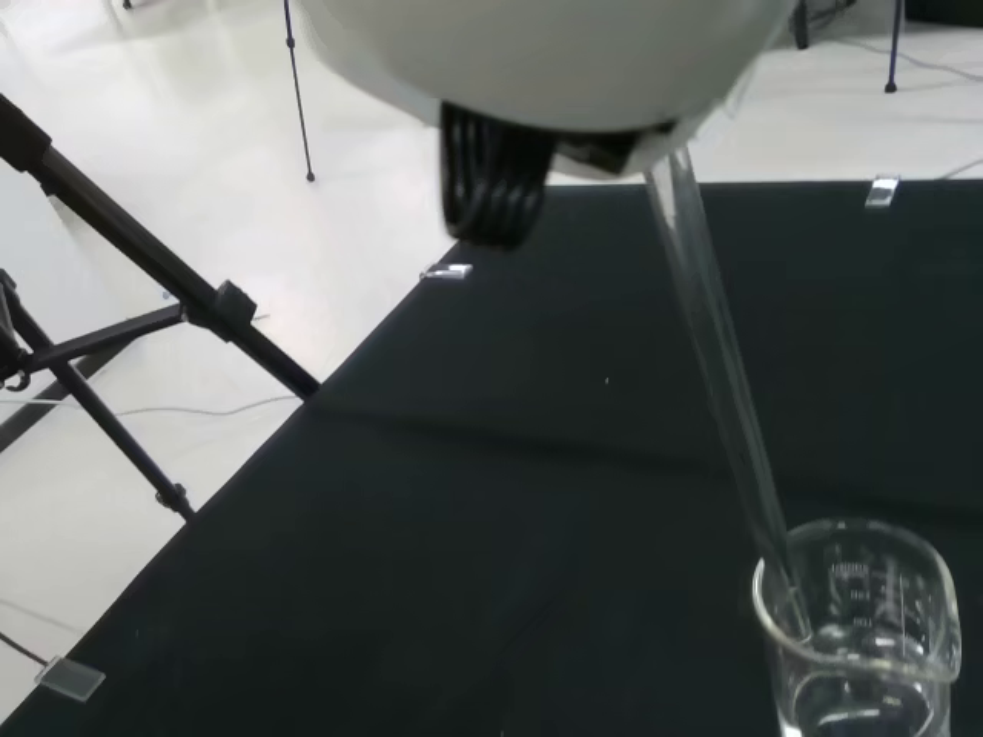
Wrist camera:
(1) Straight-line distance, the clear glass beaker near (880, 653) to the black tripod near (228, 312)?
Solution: About 0.495 meters, straight-line.
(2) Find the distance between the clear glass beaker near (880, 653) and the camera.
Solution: Roughly 0.385 meters.
